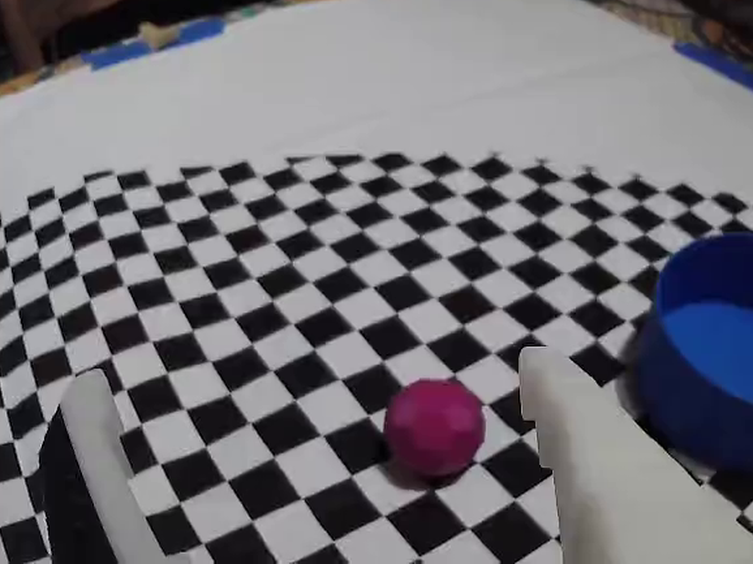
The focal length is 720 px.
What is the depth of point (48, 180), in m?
0.372
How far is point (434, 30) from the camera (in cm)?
59.0
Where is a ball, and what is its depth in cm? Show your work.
Position in the image: (437, 425)
Opposite edges: (383, 433), (484, 429)
Size in pixels = √((484 - 383)² + (433 - 429)²) = 101 px
Actual size ≈ 3.4 cm
Distance = focal length · actual size / size in pixels = 720 · 3.4 / 101 = 24.2 cm
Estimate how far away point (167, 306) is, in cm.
29.6
